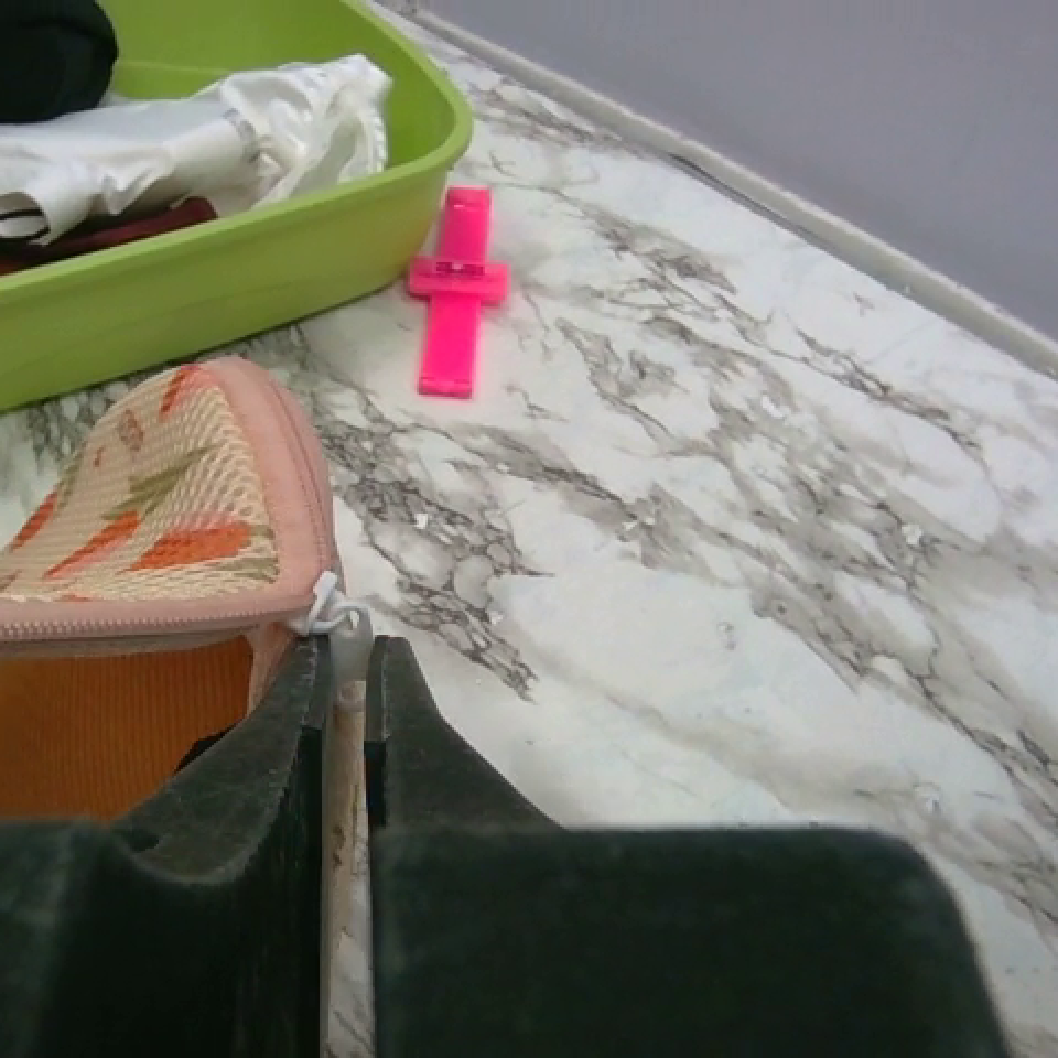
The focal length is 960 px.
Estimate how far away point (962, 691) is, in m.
0.348
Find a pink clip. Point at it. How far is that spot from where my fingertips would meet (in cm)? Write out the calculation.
Where the fingertips would meet: pixel (355, 654), depth ≈ 14.9 cm
Pink clip: pixel (452, 276), depth ≈ 48.4 cm
Forward = object depth − fingertip depth = 48.4 − 14.9 = 33.5 cm
Right of the fingertips ≈ 3.4 cm
Down from the fingertips ≈ -14.9 cm
Total distance = √(forward² + right² + down²) = √(33.5² + 3.4² + (-14.9)²) = 36.8 cm
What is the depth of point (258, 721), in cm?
10.5
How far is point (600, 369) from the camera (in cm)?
45.9
